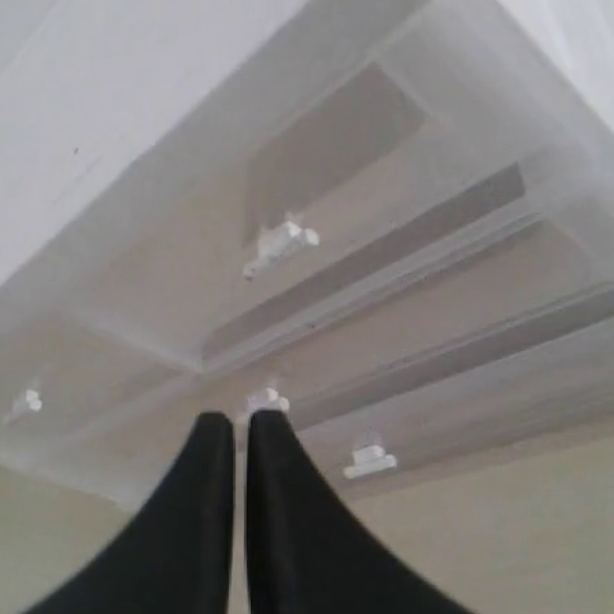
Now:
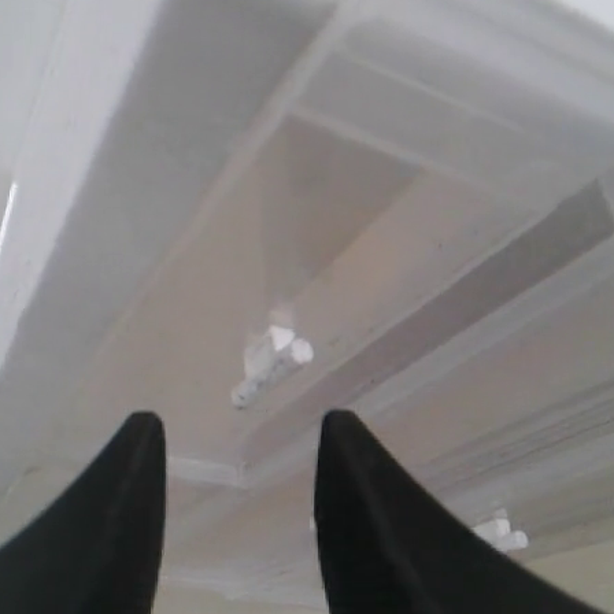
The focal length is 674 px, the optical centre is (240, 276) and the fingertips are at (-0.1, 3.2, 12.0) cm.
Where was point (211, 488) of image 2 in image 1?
[178, 368]
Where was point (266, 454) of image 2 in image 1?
[224, 347]
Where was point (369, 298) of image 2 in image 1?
[363, 212]
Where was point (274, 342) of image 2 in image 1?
[289, 231]
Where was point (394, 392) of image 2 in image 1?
[356, 293]
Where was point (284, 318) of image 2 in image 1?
[296, 219]
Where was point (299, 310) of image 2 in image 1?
[307, 217]
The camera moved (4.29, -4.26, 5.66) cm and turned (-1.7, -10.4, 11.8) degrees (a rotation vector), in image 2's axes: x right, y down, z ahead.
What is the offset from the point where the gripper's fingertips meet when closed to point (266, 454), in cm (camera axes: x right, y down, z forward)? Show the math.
In image 1: (224, 347)
Lens distortion: small
Without the rotation = (224, 347) rotated by (1.7, 10.4, -11.8) degrees = (359, 317)
Shift in y = 317 - 454 = -137 px
Pixels from centre = 317 - 276 = 41 px
Depth = (focal length * move down - pixels from centre * move ahead) / shift = (674 * (-4.26) - 41 * 5.66) / (-137) = (-2871.24 - 232.06) / (-137) = -3103.3 / (-137) = 22.7 cm
Right of the camera = (x - centre x) * depth / focal length = (266 - 240) * 22.7 / 674 = 0.9 cm
Down from the camera = (y - centre y) * depth / focal length = (454 - 276) * 22.7 / 674 = 6.0 cm
From the fingertips = (right, down, depth) - fingertips = (0.9, 6.0, 22.7) - (-0.1, 3.2, 12.0) = (1.0, 2.8, 10.7) cm
Between the fingers? no
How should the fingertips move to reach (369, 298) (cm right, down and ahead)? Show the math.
In image 1: (363, 212)
Lens distortion: small
Without the rotation = (363, 212) rotated by (1.7, 10.4, -11.8) degrees = (476, 150)
Shift in y = 150 - 298 = -148 px
Pixels from centre = 150 - 276 = -126 px
Depth = (focal length * move down - pixels from centre * move ahead) / shift = (674 * (-4.26) - (-126) * 5.66) / (-148) = (-2871.24 - (-713.16)) / (-148) = -2158.08 / (-148) = 14.6 cm
Right of the camera = (x - centre x) * depth / focal length = (369 - 240) * 14.6 / 674 = 2.8 cm
Down from the camera = (y - centre y) * depth / focal length = (298 - 276) * 14.6 / 674 = 0.5 cm
From the fingertips = (right, down, depth) - fingertips = (2.8, 0.5, 14.6) - (-0.1, 3.2, 12.0) = (2.9, -2.7, 2.6) cm
Between the fingers? no
